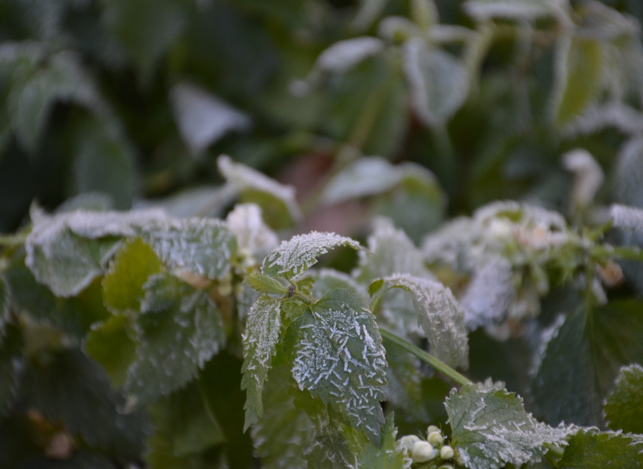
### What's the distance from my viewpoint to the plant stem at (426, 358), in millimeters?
Close to 269 mm.

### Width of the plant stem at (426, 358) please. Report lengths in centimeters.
Roughly 0.3 cm.

